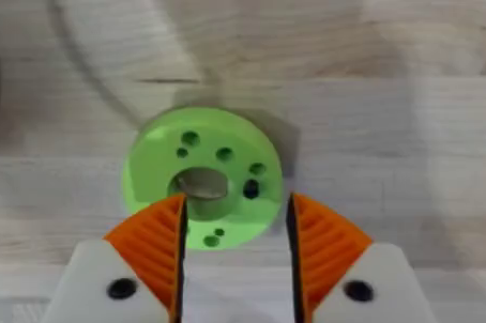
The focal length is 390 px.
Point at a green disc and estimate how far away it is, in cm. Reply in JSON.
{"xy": [200, 142], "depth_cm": 19.3}
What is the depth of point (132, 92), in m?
0.200
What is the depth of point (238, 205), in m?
0.216
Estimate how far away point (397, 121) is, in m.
0.206
